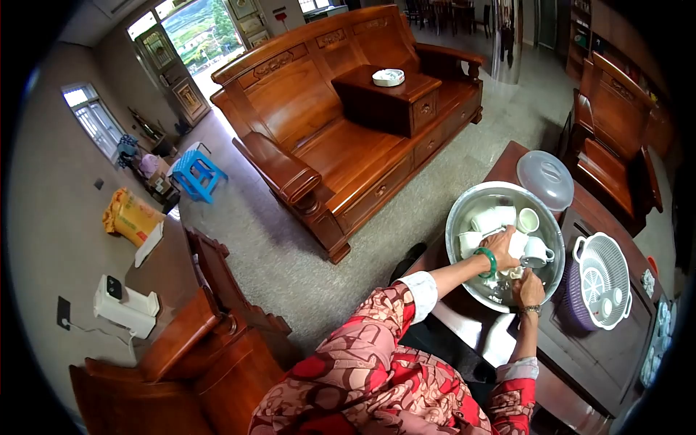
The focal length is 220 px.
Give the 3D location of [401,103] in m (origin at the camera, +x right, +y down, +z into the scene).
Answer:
(0.310, -0.680, 1.185)

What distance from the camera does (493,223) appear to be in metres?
0.502

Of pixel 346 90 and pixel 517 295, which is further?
pixel 346 90

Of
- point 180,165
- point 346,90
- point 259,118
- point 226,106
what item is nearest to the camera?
point 226,106

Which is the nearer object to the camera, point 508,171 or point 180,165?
point 508,171

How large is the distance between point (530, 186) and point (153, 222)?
2.206 meters

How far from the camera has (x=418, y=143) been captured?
3.666 ft

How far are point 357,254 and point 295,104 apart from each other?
0.921 meters

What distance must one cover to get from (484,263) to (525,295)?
0.134 metres

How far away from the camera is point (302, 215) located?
972 millimetres

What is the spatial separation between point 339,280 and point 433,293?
88.0 cm

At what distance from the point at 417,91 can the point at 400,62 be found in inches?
31.30

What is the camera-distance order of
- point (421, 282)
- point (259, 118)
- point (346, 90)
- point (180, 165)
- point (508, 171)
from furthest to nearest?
point (180, 165)
point (346, 90)
point (259, 118)
point (508, 171)
point (421, 282)

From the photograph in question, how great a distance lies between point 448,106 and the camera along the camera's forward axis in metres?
1.166

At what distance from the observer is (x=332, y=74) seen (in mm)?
1175

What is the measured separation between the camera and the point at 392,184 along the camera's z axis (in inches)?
46.24

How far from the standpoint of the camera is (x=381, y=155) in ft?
3.575

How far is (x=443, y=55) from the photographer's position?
1.289 metres

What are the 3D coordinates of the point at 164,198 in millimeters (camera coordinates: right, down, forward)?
(-2164, -220, 1941)

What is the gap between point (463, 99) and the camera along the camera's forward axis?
121.4 centimetres

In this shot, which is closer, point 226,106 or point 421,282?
point 421,282

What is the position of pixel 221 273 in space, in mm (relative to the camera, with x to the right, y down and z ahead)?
(-681, 298, 1024)

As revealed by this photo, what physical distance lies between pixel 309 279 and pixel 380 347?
1028 millimetres
